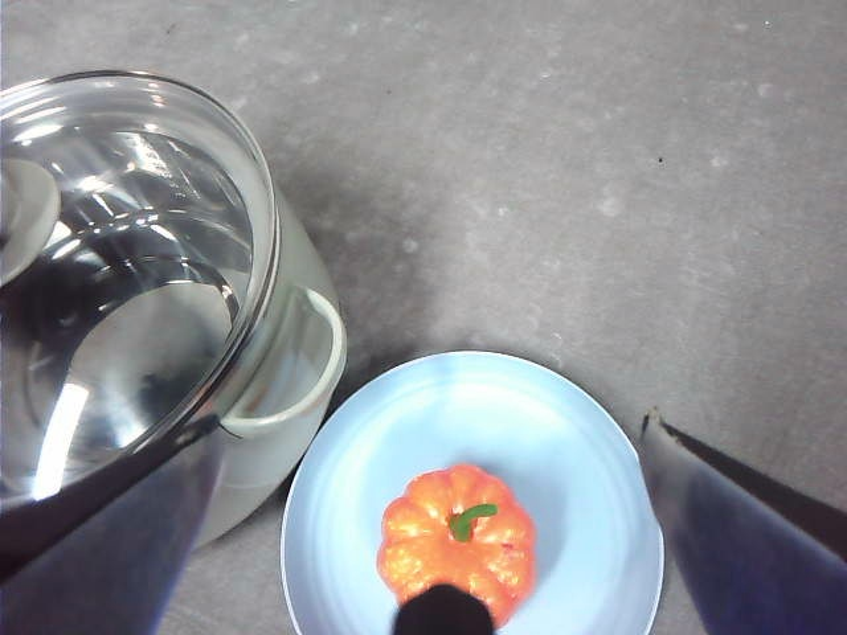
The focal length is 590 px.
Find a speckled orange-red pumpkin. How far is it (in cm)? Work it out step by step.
Location: (457, 529)
Endpoints: (382, 520), (534, 558)
Span in pixels = sqrt((534 - 382)^2 + (558 - 520)^2) = 157 px
Real span: about 7.5 cm
Distance from the camera = focal length * real span / span in pixels = 590 * 7.5 / 157 = 28.2 cm
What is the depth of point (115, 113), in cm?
32.7
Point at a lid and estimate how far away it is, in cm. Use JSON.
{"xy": [139, 230], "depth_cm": 38.3}
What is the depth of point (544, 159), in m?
0.451
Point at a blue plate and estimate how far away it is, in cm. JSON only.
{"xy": [500, 413], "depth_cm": 36.1}
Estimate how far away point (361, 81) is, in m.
0.506
